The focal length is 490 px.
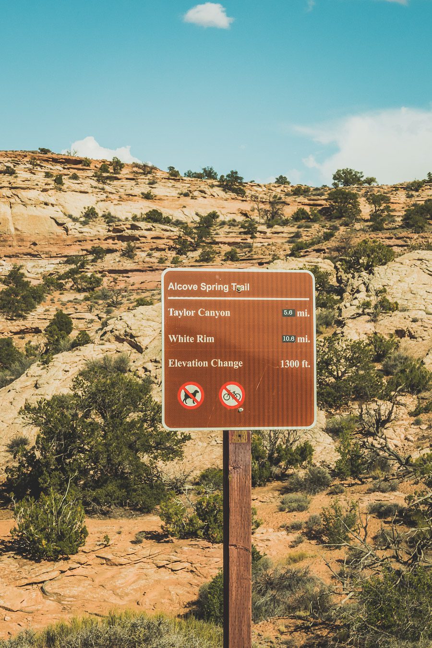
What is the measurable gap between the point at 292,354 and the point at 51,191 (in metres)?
46.3

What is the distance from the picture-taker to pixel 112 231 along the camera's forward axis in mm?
40219

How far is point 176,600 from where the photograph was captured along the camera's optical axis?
22.4ft

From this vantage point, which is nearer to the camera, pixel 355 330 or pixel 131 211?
pixel 355 330

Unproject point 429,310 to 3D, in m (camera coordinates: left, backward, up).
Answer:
(-7.86, -18.20, 0.49)

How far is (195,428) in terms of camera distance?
9.33ft

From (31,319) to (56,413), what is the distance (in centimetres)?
1627

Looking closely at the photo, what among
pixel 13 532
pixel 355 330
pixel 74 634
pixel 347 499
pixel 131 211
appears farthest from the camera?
pixel 131 211

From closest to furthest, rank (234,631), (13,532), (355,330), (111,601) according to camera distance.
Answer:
(234,631), (111,601), (13,532), (355,330)

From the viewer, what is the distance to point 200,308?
2.96m

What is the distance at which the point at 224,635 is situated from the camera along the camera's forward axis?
9.61 ft

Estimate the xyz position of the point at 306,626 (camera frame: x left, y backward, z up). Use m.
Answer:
(-1.10, -6.04, -3.69)

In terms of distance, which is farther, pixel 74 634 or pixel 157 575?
pixel 157 575

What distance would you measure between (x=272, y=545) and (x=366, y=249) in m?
16.5

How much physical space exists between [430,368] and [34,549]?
12447mm

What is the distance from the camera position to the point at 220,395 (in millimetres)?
2896

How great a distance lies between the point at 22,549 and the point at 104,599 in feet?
7.83

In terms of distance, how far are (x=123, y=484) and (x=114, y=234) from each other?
101 ft

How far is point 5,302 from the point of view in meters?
27.4

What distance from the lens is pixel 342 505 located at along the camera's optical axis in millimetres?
9750

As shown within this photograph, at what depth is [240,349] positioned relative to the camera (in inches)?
116

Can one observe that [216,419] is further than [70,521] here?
No

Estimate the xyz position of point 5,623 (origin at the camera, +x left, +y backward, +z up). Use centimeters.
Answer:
(265, -621, -375)
